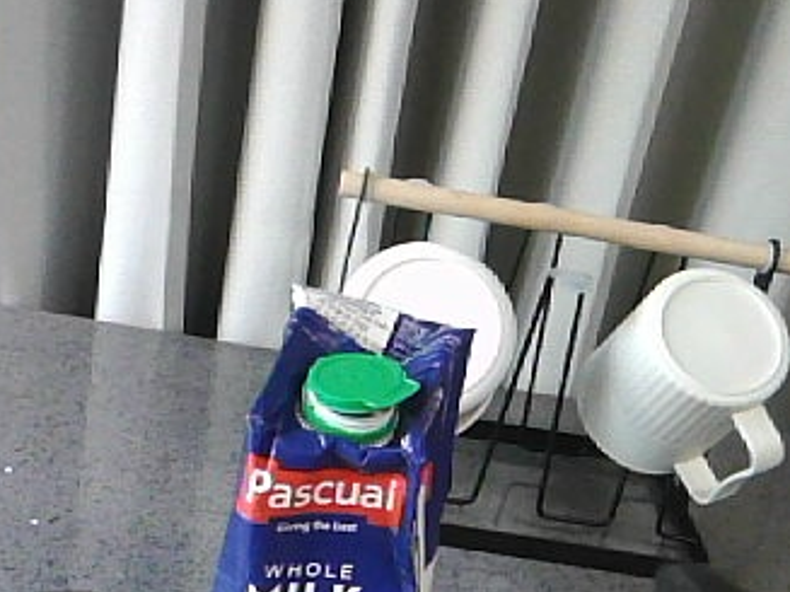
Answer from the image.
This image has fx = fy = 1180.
breadth of the cup seen at (x=682, y=375):
0.117 m
the cup seen at (x=682, y=375) camera distance:
0.572 m
